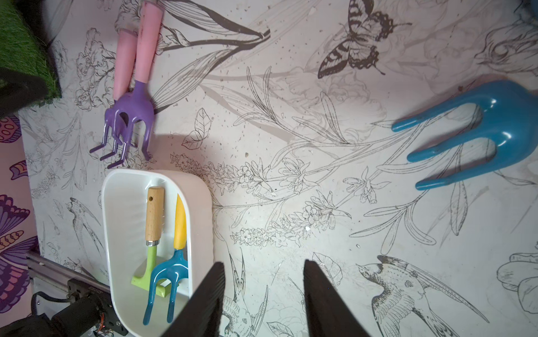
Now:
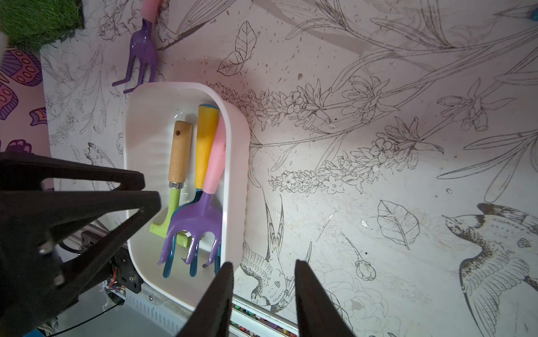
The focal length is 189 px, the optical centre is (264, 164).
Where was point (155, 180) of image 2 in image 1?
[134, 237]
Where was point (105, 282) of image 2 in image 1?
[94, 327]
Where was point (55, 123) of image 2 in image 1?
[36, 178]
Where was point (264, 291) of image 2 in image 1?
[234, 327]
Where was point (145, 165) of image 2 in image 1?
[123, 226]
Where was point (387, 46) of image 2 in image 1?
[305, 138]
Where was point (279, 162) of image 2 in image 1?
[237, 221]
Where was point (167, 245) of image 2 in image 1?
[148, 294]
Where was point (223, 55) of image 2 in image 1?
[185, 133]
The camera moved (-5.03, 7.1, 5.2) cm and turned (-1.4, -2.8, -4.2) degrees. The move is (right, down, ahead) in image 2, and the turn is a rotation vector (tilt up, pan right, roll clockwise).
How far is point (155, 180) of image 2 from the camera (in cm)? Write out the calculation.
Same point in image 1: (134, 237)
Lens distortion: small, but non-square pixels can throw off triangulation
Depth by eye ≈ 28.8 cm
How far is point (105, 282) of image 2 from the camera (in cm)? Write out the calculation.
Same point in image 1: (94, 327)
Lens distortion: small, but non-square pixels can throw off triangulation
Depth by eye ≈ 41.3 cm
